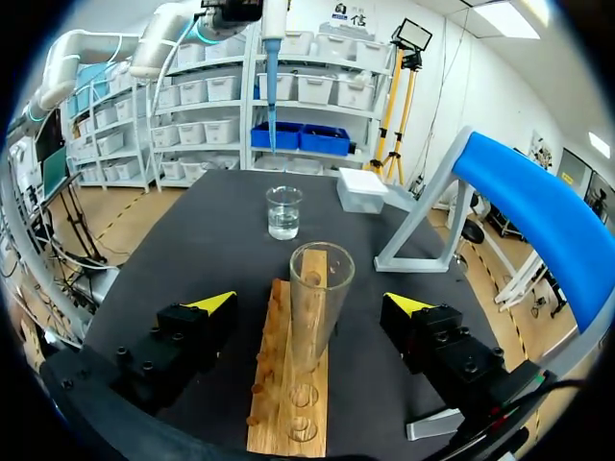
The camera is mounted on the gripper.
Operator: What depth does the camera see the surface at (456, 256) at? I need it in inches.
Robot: 58.3 in.
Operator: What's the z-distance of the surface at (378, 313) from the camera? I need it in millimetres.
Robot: 268 mm.
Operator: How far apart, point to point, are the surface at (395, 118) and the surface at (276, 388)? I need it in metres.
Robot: 2.397 m.
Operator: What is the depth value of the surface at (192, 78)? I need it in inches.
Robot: 60.9 in.
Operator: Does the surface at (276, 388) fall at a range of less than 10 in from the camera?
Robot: Yes.
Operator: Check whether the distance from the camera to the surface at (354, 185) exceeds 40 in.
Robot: No.
